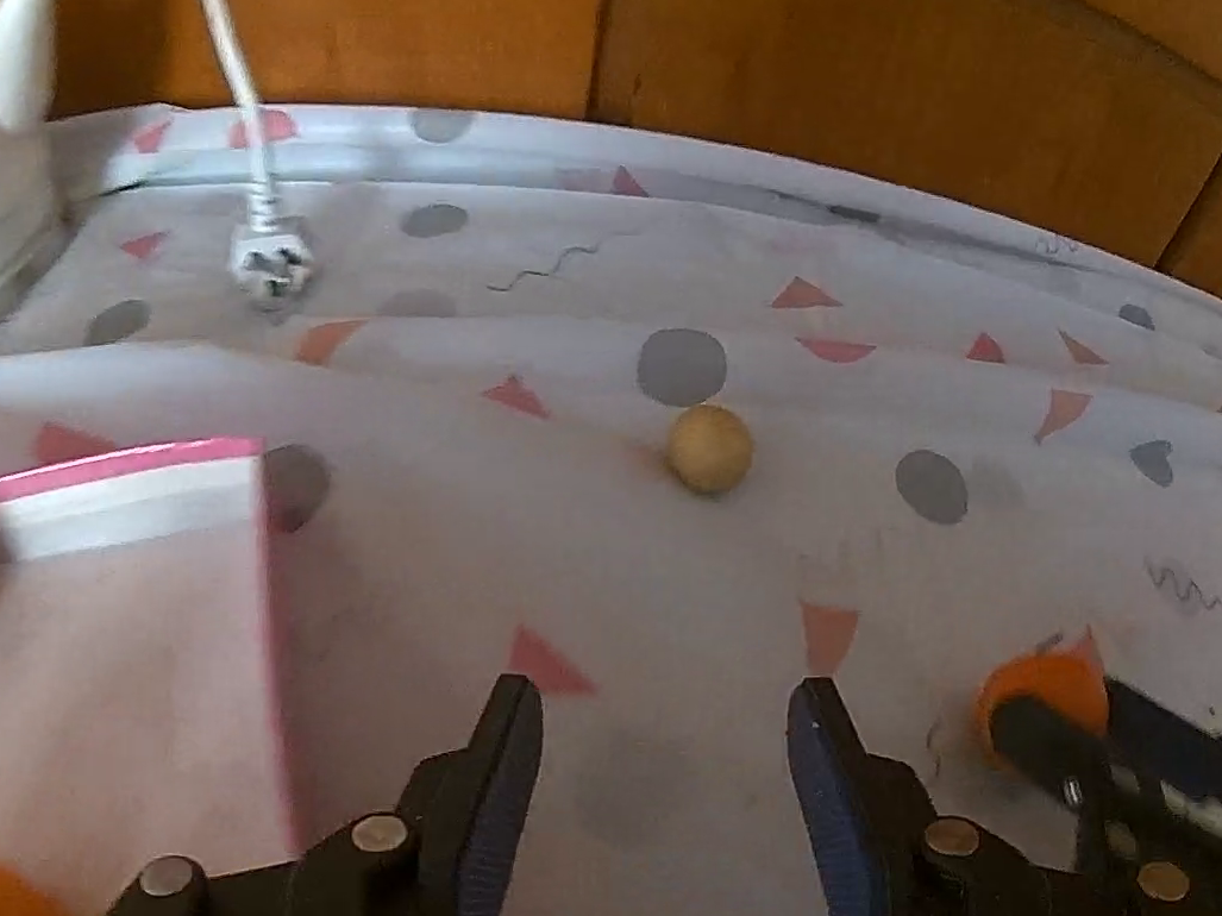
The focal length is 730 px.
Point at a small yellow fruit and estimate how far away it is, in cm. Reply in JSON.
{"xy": [707, 449], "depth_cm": 22.2}
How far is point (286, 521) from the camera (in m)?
0.187
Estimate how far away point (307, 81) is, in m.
0.299
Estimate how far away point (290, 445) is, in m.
0.201
